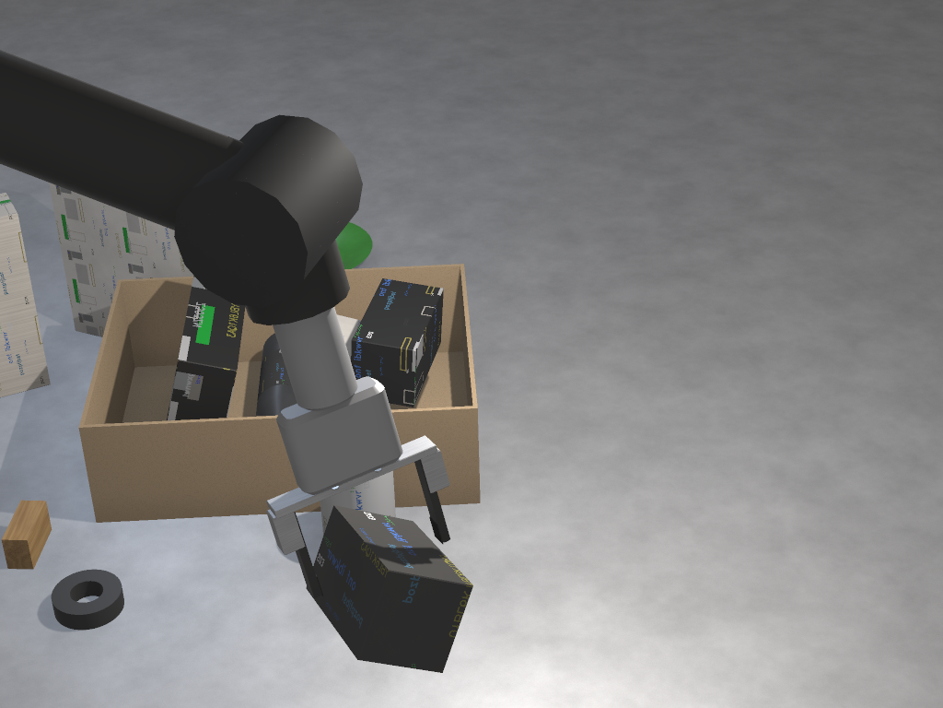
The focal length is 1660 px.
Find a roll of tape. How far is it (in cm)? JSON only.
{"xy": [91, 609], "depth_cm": 158.2}
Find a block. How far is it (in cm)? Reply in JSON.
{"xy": [27, 535], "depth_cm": 165.3}
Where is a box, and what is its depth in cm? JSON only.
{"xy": [399, 338], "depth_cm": 173.4}
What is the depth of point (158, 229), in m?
1.91
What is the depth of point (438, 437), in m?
1.69
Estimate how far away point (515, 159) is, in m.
2.44
